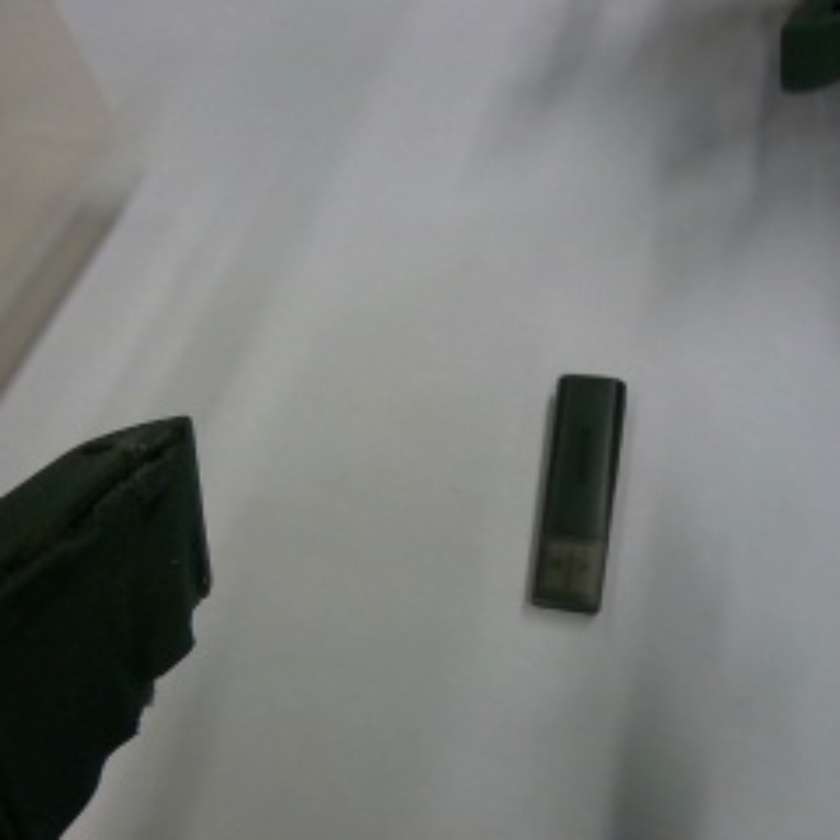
Input: Exceeds 0.04 m in width: the stick located at (579, 491)?
[A] No
[B] Yes
Output: [A]
